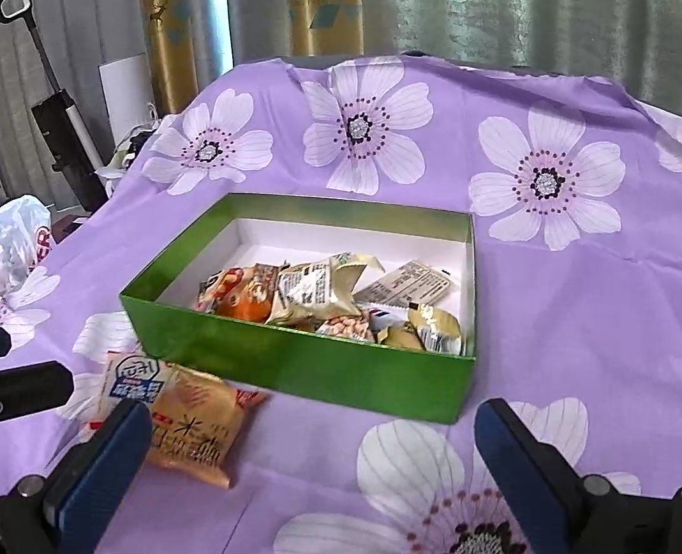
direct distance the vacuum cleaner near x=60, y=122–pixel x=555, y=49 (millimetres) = 1546
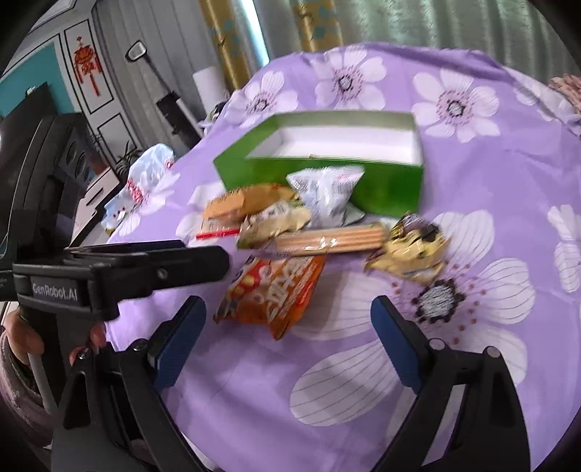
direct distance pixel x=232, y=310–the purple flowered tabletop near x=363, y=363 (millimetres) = 112
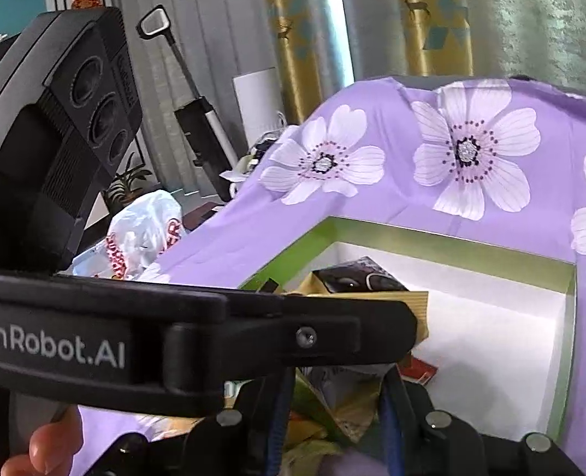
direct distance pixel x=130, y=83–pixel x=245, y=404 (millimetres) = 127
